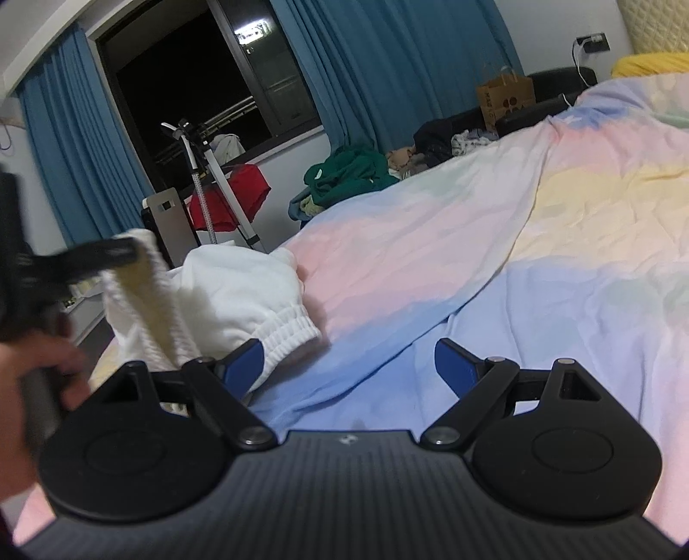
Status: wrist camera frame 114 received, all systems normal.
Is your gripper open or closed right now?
It is open.
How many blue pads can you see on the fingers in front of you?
Two blue pads
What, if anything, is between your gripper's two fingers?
Nothing is held between my gripper's fingers.
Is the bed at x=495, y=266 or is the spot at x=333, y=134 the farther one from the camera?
the spot at x=333, y=134
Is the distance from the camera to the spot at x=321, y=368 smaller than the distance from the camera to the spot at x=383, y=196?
yes
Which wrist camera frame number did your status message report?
The status message reported frame 114.
